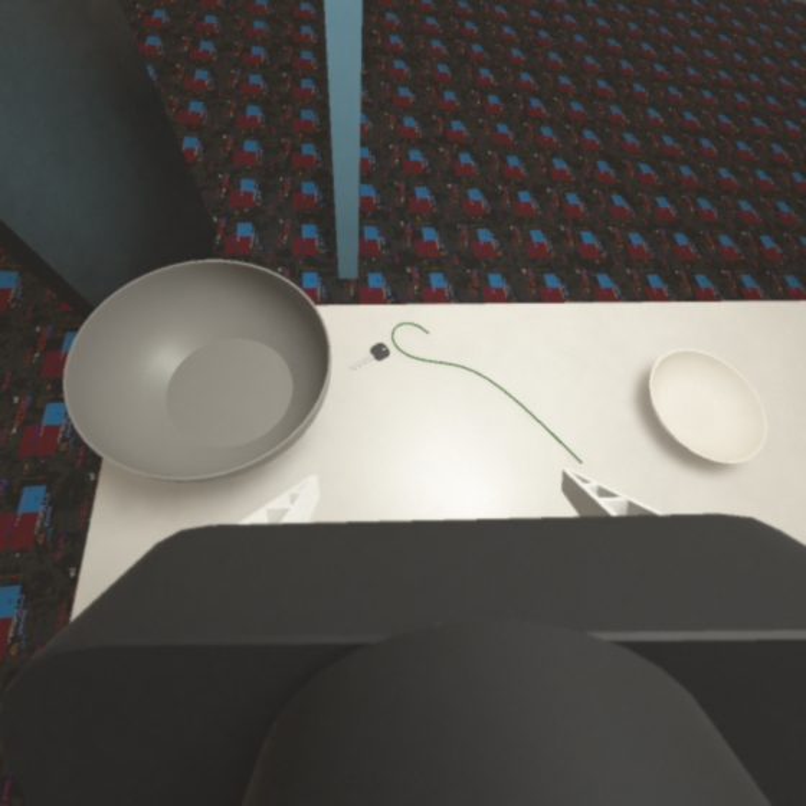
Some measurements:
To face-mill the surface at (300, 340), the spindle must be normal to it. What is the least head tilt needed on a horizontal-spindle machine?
45°
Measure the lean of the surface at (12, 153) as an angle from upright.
0°
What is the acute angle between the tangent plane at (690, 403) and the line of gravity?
90°
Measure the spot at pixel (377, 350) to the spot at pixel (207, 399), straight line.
192 mm
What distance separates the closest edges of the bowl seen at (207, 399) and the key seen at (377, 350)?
42 mm
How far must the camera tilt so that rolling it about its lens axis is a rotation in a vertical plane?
67°
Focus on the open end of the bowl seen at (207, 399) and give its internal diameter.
216 mm
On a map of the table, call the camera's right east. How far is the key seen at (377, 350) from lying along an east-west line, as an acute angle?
37°
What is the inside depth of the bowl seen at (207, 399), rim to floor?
73 mm
